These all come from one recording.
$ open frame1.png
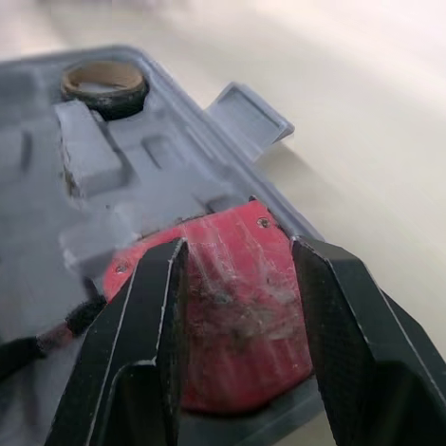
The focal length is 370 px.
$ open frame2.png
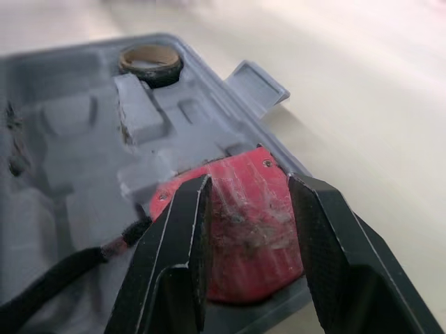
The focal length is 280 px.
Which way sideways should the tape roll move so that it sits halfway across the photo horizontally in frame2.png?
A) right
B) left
A) right
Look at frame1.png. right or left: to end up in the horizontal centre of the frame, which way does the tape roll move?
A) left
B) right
B) right
